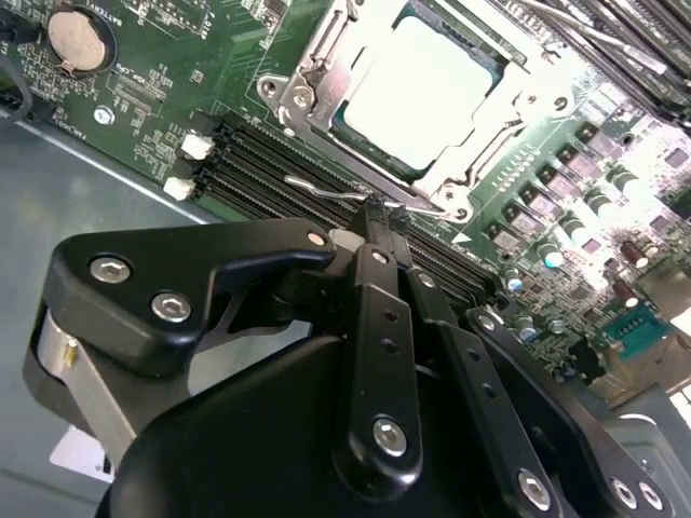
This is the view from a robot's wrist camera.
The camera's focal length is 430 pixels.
[request] Using depth, how far is the surface at (292, 469) from the cpu cover seen at (475, 136), in centimeters? Answer in a sentence.
[reply] That's roughly 13.9 cm.
[request] What depth would a depth sensor at the camera report for the cpu cover seen at (475, 136), in centimeters? Answer in a sentence.
[reply] It's 16.1 cm away.
[request] Which of the two, the surface at (292, 469) or the surface at (504, 394), is further from the camera? Answer in a sentence.
[reply] My answer is the surface at (504, 394).
